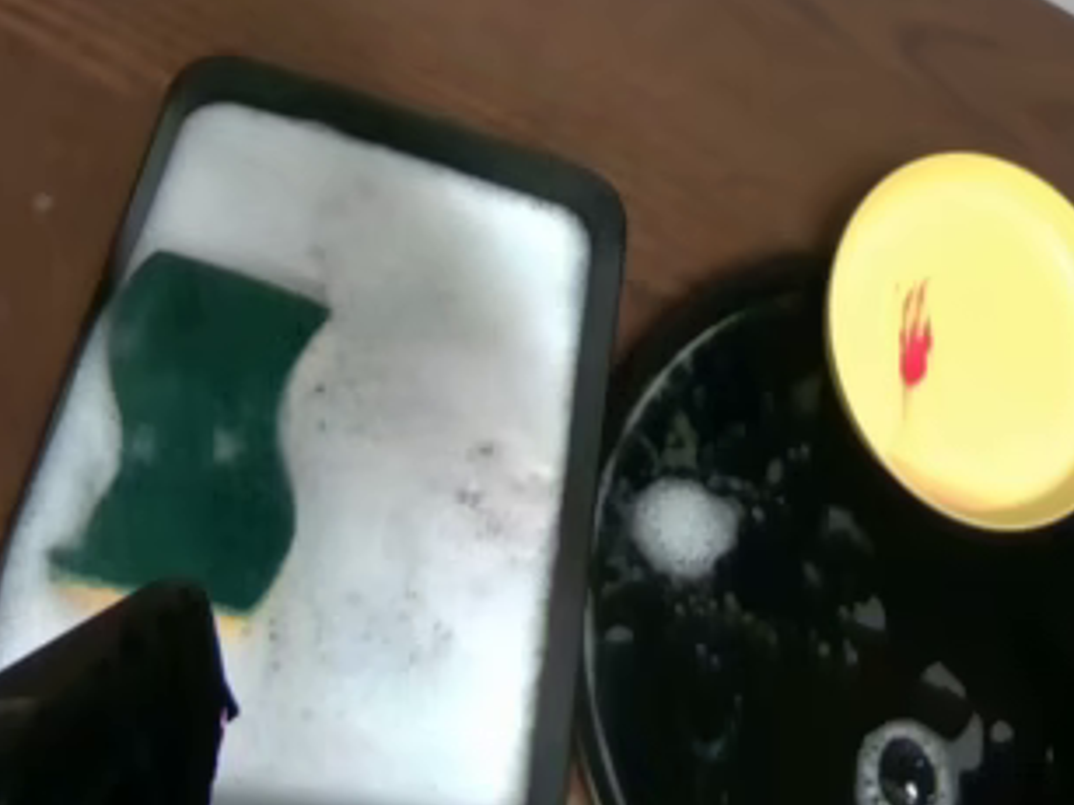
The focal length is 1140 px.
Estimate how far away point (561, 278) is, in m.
0.488
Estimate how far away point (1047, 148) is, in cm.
69.5
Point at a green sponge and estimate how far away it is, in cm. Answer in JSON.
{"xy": [190, 519], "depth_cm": 36.7}
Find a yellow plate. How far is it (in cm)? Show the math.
Location: (977, 295)
Edges: (983, 155), (983, 526)
Apparent size = 526 - 155 = 371 px
Real size ≈ 18.7 cm
Distance from the camera = focal length * real size / apparent size = 1140 * 18.7 / 371 = 57.5 cm
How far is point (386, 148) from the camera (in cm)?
47.2
